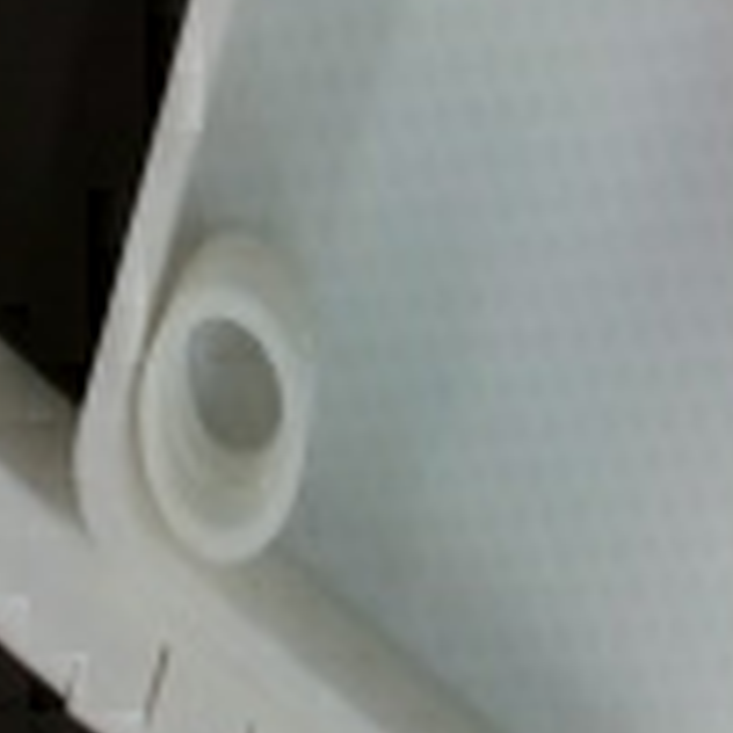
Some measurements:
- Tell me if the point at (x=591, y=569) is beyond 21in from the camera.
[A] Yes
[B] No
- B
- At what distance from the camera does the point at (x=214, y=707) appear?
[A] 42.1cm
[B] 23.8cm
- B
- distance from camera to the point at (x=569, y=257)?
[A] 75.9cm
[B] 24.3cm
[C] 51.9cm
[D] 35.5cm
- B
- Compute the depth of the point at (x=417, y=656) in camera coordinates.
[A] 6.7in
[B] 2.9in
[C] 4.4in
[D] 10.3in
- D
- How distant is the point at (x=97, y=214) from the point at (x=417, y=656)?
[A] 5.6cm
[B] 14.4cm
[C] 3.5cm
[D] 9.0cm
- D
